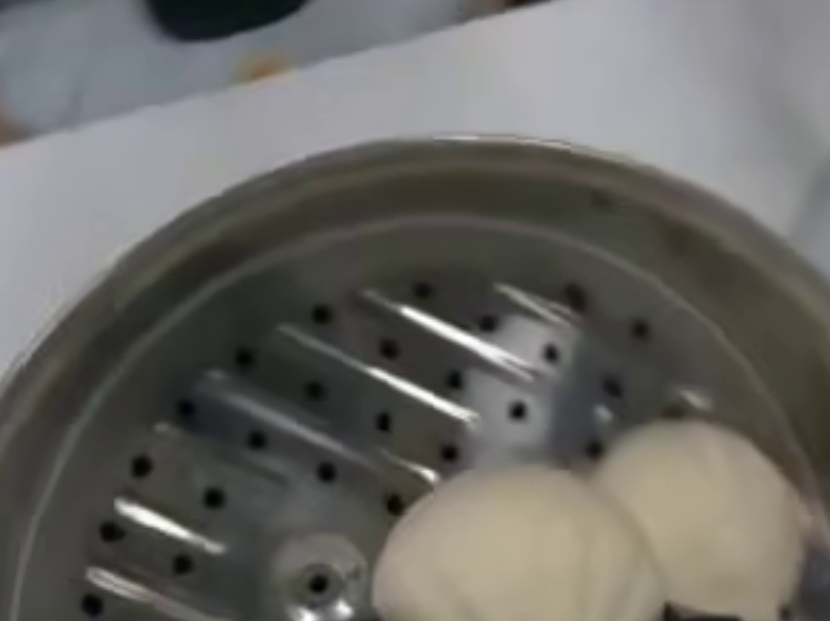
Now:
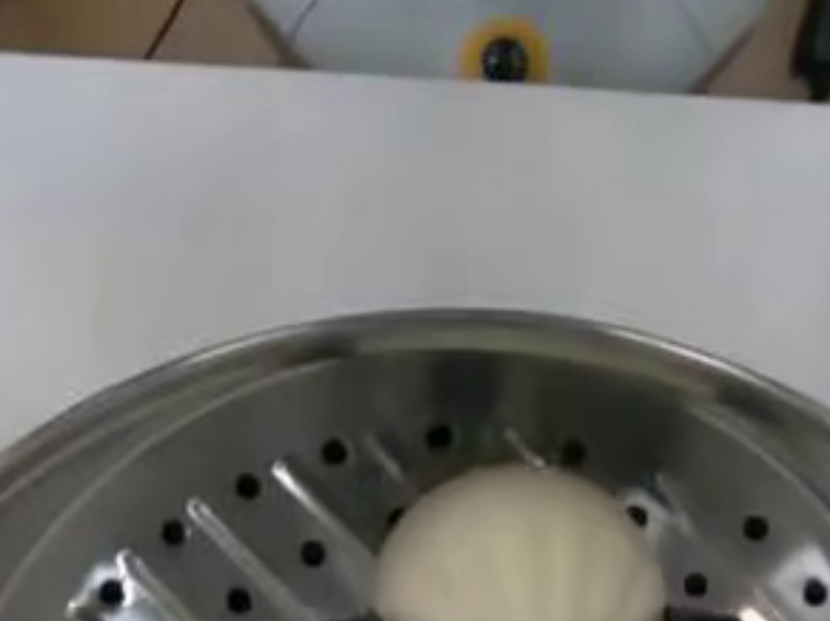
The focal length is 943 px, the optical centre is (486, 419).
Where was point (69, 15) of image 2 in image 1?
out of view
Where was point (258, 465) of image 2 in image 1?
[186, 389]
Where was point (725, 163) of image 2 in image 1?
[470, 79]
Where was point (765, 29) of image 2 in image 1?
out of view
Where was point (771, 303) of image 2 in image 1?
hidden
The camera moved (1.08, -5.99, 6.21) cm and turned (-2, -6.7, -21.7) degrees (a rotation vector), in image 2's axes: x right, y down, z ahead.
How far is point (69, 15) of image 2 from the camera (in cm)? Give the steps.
Match in image 1: out of view, so can't triangulate
Depth ≈ 109.7 cm
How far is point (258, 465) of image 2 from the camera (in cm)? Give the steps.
Match in image 1: (186, 389)
Lens distortion: small
Corrected for the turn = (186, 389) rotated by (2, 6.7, 21.7) degrees = (338, 272)
Disparity in y = 272 - 465 = -193 px
Pixels from centre = 272 - 419 = -147 px
Depth = (focal length × move down - pixels from centre × move ahead) / disparity = (943 × (-5.99) - (-147) × 6.21) / (-193) = (-5648.57 - (-912.87)) / (-193) = -4735.7 / (-193) = 24.5 cm
